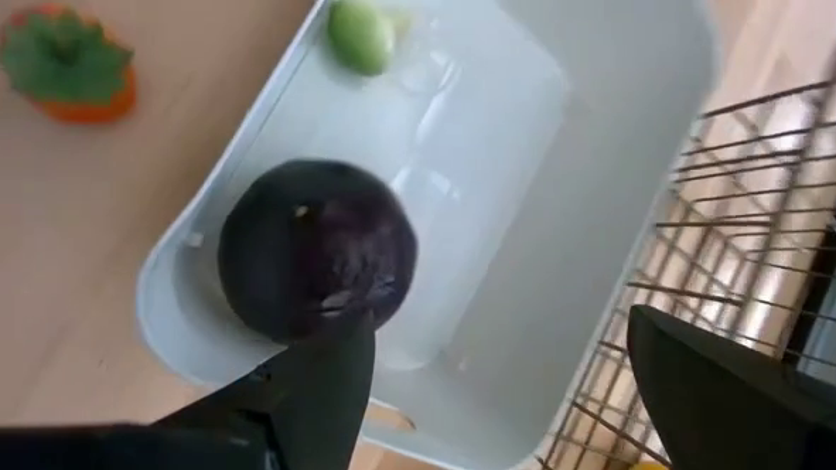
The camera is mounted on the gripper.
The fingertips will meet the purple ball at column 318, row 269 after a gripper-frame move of 5.2 cm left, 0.3 cm up and 3.4 cm forward.
